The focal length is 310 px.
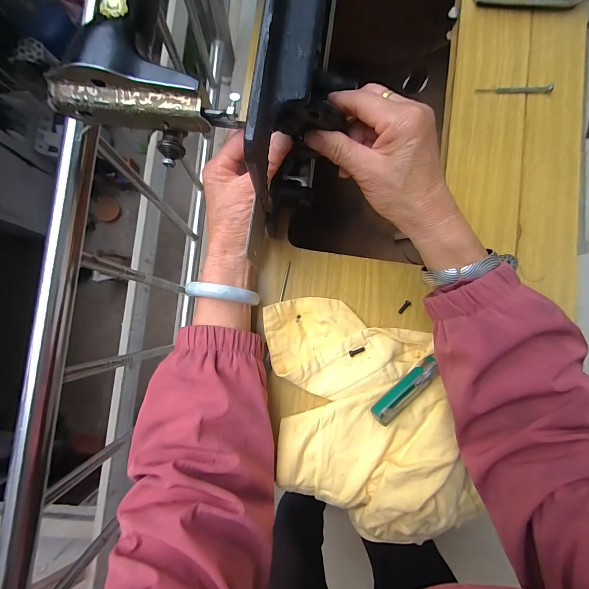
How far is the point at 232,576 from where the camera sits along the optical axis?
0.213 metres

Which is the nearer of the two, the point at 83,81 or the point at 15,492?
the point at 83,81

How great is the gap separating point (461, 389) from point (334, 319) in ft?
0.443

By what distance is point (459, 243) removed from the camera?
24.2 centimetres

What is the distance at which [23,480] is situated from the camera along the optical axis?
1.107 ft

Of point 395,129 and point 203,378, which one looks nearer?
point 395,129

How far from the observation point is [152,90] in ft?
0.852

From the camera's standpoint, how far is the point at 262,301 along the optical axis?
35.0cm

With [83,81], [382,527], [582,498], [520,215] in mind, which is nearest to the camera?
[582,498]

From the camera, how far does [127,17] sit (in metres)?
0.264

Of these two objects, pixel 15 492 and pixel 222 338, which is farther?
pixel 15 492

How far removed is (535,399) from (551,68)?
1.425 ft

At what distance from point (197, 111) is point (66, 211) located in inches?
8.48

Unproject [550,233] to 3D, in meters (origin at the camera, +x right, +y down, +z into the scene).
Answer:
(0.313, -0.075, 0.376)

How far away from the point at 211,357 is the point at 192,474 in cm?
9.1

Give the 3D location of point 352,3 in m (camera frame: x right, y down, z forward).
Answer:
(0.106, -0.532, 0.560)

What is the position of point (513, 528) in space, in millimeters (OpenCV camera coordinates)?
(173, 185, 242)

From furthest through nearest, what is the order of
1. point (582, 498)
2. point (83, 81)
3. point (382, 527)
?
point (382, 527) > point (83, 81) > point (582, 498)

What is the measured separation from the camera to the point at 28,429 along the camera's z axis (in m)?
0.342

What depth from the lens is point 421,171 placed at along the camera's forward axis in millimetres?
231

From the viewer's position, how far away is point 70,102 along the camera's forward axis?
26.5 centimetres

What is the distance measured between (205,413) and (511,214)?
0.410 metres
